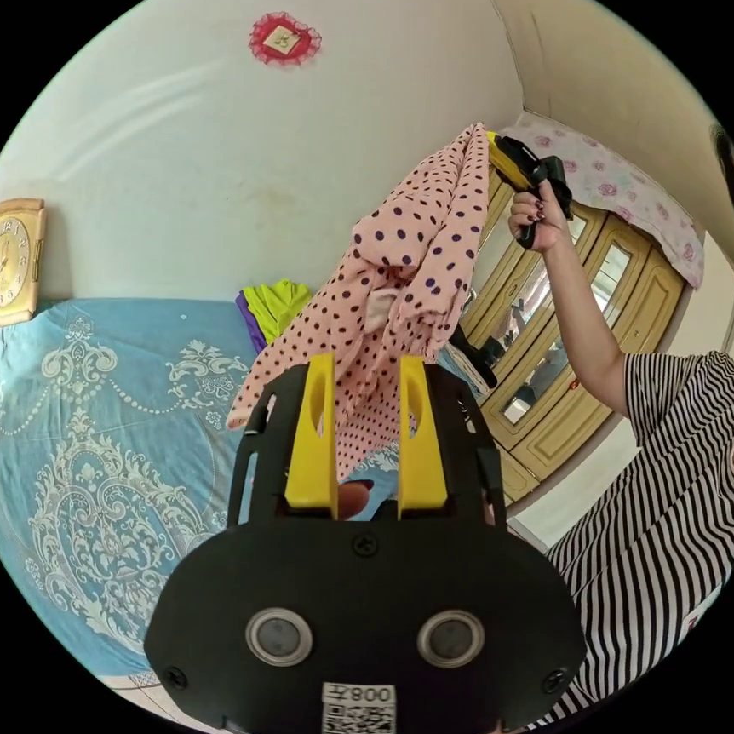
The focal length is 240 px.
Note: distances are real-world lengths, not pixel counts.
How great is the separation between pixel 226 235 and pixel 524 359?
1.89m

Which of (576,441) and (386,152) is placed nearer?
(386,152)

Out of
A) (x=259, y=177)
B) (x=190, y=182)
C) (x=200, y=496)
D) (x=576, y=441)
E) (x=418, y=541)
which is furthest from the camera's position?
(x=576, y=441)

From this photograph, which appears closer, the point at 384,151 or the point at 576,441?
the point at 384,151

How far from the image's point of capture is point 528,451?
150.8 centimetres

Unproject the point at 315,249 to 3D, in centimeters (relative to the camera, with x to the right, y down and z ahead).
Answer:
(-28.3, -64.1, 120.1)

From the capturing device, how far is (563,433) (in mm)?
1350

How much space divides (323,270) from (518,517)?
244.6 cm

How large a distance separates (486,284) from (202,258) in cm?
174.0

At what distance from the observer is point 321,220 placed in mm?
1094

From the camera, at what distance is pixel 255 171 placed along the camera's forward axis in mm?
687

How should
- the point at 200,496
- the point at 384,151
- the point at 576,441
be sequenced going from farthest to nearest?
the point at 576,441
the point at 384,151
the point at 200,496

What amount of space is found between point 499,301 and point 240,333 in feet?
5.32

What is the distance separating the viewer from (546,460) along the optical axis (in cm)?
144.2

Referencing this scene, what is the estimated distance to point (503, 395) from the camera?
1.59m

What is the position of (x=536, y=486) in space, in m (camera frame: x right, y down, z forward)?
(1.432, 1.009, 1.555)

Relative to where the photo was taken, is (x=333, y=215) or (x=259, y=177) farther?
(x=333, y=215)

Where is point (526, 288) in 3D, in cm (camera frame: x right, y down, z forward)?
(111.8, -55.0, 139.8)

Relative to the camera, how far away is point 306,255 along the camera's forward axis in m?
1.18

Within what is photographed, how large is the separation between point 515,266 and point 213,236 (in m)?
1.80

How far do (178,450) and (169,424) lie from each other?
0.242ft

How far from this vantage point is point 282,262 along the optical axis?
43.22 inches

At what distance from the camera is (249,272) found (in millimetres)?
997
